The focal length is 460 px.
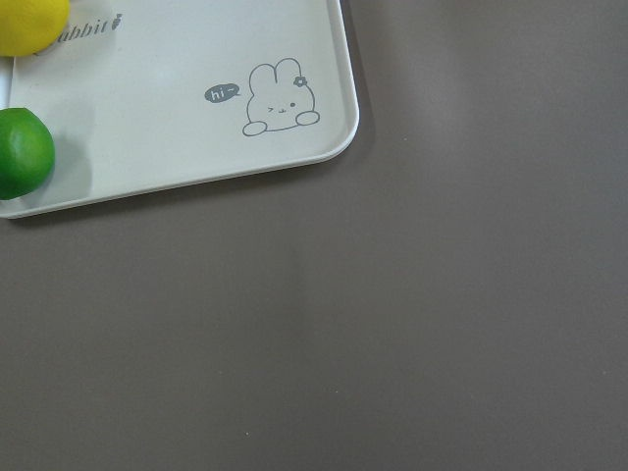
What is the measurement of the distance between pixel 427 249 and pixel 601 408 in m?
0.135

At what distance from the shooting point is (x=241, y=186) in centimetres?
34.0

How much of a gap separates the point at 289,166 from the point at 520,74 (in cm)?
17.9

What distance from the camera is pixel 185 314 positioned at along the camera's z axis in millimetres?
319

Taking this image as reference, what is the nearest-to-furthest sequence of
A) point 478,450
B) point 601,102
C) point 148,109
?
point 478,450, point 601,102, point 148,109

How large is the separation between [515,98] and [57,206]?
0.349 metres

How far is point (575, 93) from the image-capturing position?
1.044 ft

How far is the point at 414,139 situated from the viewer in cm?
32.8

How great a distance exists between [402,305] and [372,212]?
67 millimetres

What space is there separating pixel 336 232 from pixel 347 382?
0.100 metres

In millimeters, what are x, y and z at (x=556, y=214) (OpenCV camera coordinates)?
(158, -16, 298)

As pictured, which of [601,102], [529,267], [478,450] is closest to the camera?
[478,450]

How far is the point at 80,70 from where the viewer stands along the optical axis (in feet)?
1.289

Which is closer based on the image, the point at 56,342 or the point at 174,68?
the point at 56,342

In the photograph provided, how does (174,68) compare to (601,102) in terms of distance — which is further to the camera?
(174,68)

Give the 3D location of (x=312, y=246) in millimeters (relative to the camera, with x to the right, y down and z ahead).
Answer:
(-1, 6, 318)

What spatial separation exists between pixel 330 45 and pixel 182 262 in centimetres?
20.3

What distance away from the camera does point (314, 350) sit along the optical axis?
298mm

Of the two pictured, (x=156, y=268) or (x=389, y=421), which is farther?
(x=156, y=268)

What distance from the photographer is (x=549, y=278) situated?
0.942 ft

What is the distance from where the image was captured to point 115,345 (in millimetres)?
321

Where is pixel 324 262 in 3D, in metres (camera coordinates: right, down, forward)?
(0.007, 0.017, 0.314)

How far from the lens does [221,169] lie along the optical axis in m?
0.344
